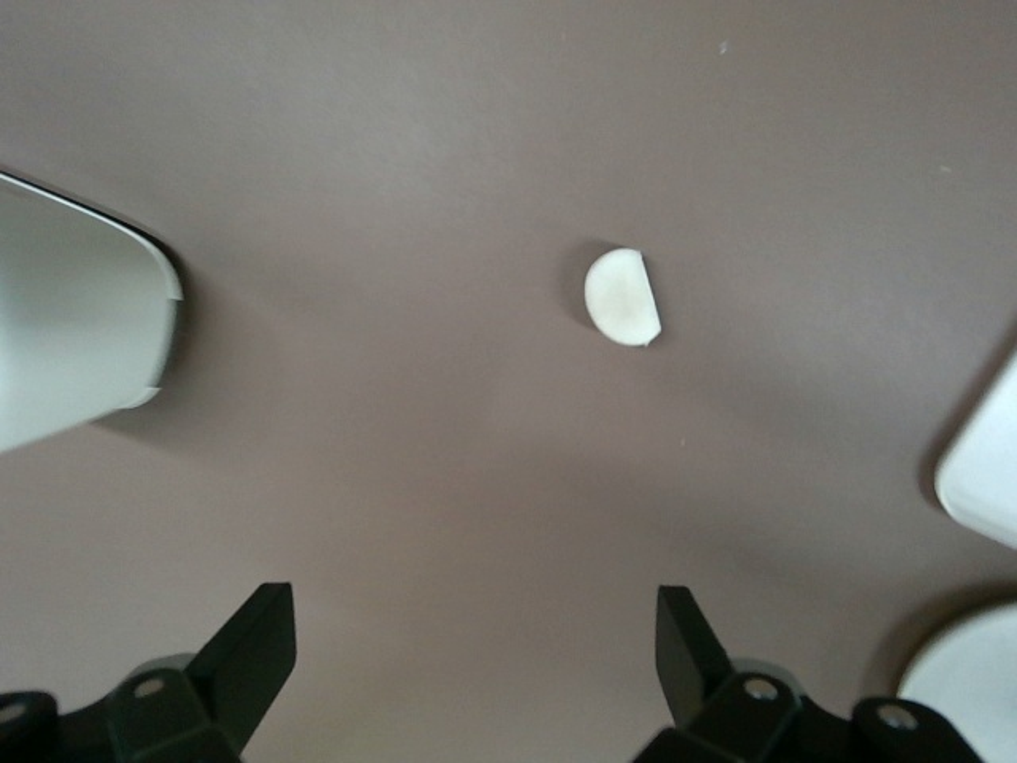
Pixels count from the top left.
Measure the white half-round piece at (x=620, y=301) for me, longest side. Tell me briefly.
Around 6.2 centimetres long.

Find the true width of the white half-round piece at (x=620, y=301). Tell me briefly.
Somewhere near 4.2 centimetres.

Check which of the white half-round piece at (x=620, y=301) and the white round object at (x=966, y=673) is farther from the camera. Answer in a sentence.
I think the white round object.

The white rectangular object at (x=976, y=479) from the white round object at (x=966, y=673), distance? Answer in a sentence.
I get 15.9 centimetres.

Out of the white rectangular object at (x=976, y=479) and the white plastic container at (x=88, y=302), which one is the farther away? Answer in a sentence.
The farther one is the white rectangular object.

